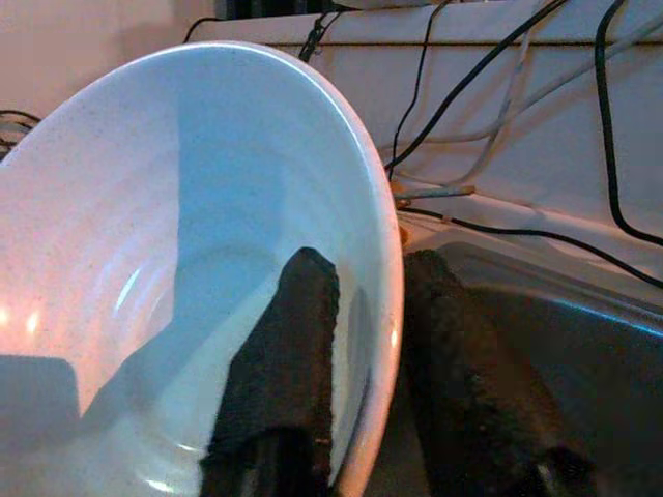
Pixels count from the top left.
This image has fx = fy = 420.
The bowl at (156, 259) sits sixteen centimetres from the camera.
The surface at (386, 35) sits fifty centimetres from the camera.
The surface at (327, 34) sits fifty-six centimetres from the camera.
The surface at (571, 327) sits thirty-six centimetres from the camera.
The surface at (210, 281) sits fifteen centimetres from the camera.
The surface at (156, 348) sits fifteen centimetres from the camera.
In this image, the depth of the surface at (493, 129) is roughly forty-four centimetres.
